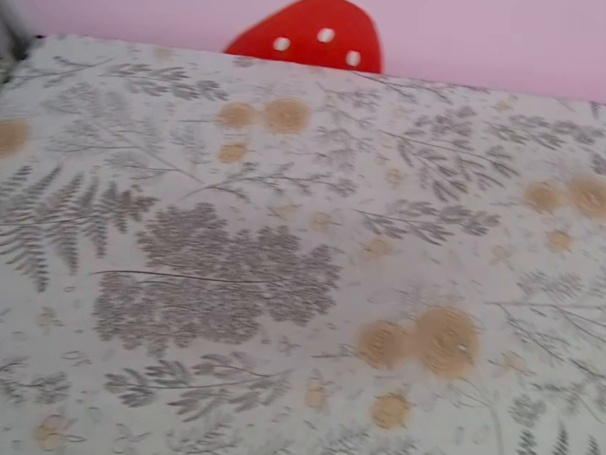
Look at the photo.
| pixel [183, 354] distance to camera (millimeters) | 318 |
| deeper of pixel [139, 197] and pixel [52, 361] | pixel [139, 197] |
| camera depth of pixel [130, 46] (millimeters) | 478 |
